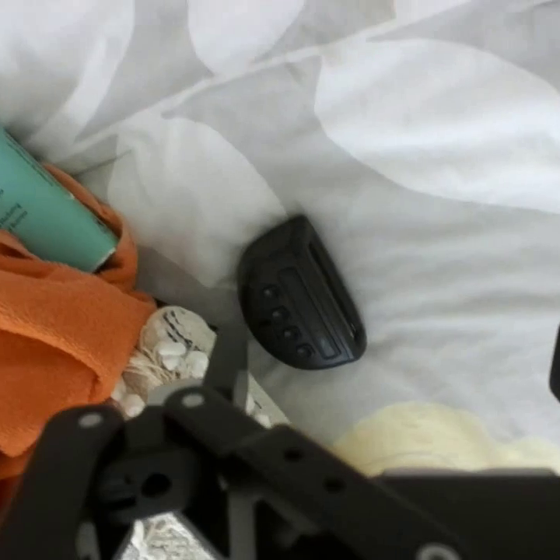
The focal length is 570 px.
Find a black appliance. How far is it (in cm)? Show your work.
Pixel: (301, 300)
Endpoints: (261, 235), (327, 368)
Span in the image = √((327 - 261)² + (368 - 235)²) = 148 px
True span ≈ 9.5 cm
Depth = focal length × true span / span in the image = 570 × 9.5 / 148 = 36.6 cm
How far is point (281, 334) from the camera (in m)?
0.36
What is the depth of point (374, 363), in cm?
40.5
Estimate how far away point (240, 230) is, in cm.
36.3
